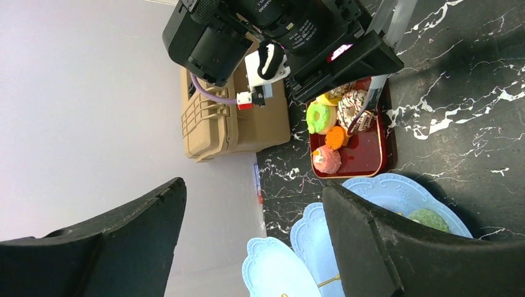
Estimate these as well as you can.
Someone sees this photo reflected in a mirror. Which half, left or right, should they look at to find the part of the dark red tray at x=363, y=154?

left

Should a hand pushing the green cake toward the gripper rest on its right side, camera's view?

yes

